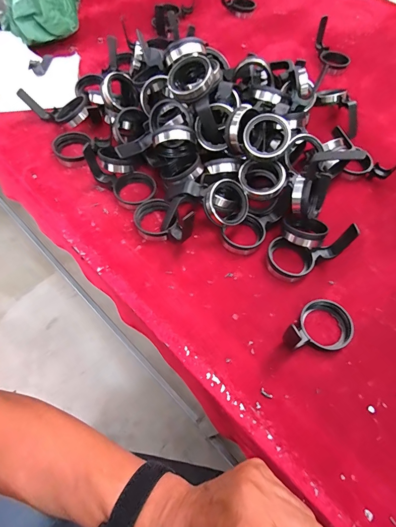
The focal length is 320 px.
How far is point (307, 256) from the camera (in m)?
0.454
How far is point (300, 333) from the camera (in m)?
0.436
